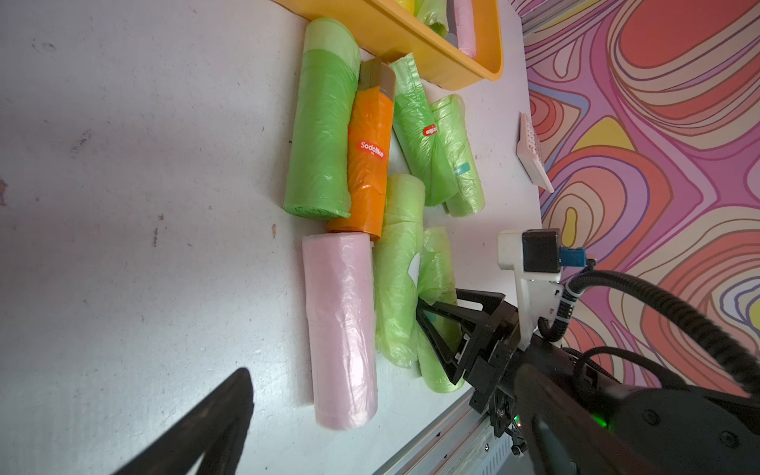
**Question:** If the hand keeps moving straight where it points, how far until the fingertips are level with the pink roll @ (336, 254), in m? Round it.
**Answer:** It's 0.10 m.

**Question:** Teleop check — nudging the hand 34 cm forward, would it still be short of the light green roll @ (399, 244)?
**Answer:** nope

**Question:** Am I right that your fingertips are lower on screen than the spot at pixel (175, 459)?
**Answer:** Nope.

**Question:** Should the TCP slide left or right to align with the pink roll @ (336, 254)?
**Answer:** Left!

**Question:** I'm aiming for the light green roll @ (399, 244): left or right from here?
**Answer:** Pretty sure it's right.

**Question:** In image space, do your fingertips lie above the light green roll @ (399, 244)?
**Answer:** Nope.

